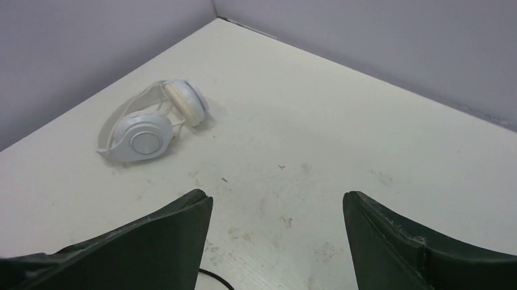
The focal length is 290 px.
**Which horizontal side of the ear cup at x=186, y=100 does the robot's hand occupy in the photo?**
right

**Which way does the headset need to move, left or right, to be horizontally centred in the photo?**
right

